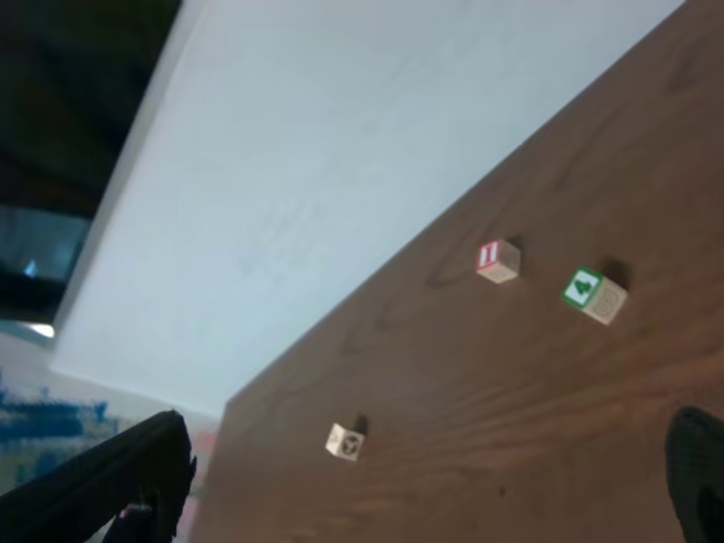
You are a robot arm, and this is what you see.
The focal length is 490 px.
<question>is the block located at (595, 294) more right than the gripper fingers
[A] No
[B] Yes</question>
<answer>[B]</answer>
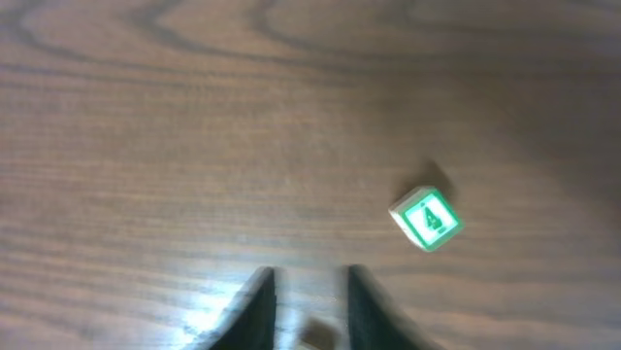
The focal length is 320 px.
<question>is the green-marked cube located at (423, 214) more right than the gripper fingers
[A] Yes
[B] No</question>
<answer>[A]</answer>
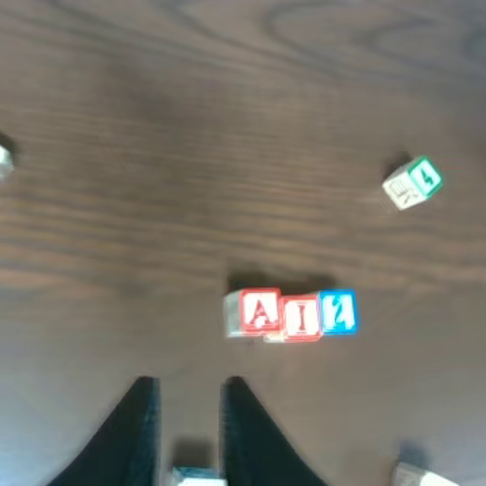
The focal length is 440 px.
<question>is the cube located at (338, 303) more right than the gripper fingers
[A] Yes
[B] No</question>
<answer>[A]</answer>
